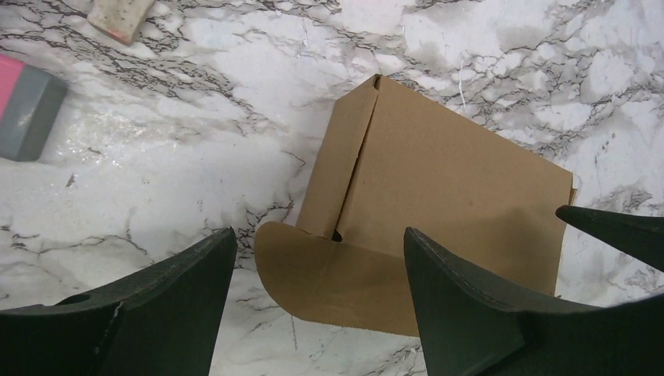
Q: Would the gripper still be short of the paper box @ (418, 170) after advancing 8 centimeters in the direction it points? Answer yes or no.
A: No.
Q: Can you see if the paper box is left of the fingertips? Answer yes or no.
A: No.
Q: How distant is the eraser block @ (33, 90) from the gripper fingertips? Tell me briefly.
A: approx 14.3 centimeters
